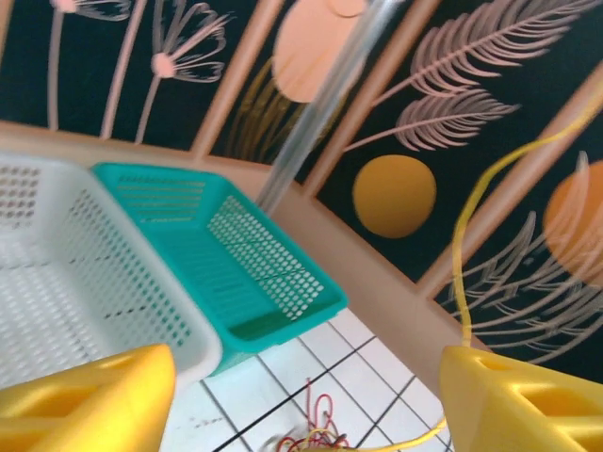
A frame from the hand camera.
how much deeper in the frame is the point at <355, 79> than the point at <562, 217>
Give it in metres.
0.199
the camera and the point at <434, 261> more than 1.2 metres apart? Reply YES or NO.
NO
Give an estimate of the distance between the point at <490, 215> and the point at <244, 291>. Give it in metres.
0.468
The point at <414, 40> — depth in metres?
0.747
